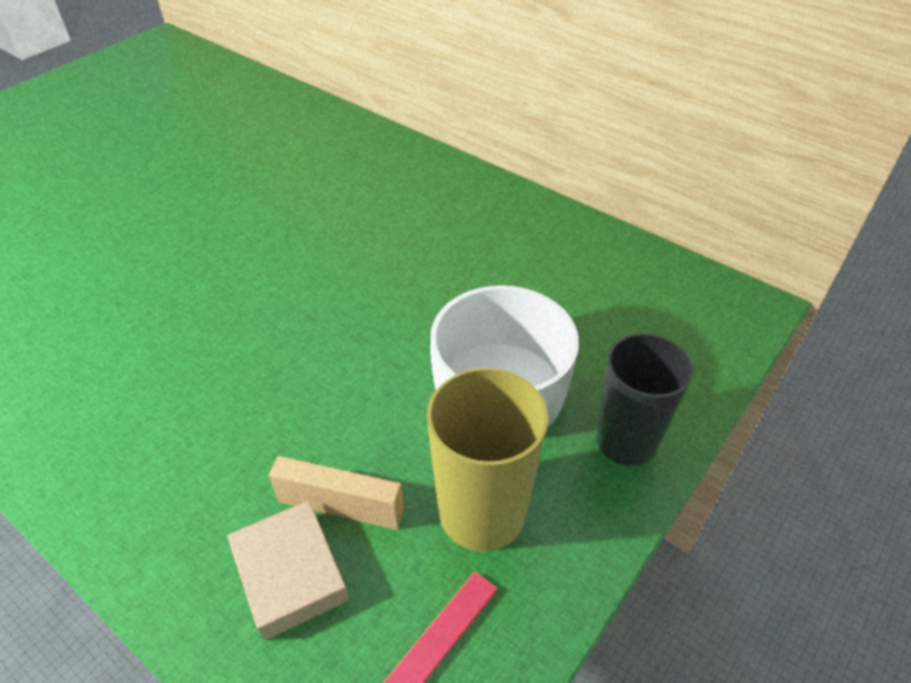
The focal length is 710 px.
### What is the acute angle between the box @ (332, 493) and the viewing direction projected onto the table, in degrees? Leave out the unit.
76

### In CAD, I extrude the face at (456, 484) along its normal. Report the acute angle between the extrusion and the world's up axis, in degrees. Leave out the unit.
87

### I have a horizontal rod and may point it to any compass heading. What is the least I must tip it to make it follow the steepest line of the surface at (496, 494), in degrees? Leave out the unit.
87

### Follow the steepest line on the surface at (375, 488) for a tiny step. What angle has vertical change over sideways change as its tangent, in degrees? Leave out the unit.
0

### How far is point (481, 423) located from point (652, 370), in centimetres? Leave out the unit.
20.8

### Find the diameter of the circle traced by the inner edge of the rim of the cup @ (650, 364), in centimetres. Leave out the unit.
8.1

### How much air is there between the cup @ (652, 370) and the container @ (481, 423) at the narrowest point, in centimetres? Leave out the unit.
9.9

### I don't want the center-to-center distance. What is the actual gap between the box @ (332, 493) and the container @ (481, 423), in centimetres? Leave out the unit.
3.6

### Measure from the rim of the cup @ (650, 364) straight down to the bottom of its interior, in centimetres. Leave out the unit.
13.5

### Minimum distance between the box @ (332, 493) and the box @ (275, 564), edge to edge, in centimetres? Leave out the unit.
0.5

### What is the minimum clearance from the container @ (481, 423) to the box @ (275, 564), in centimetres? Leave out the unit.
11.7

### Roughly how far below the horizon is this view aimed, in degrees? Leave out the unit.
48

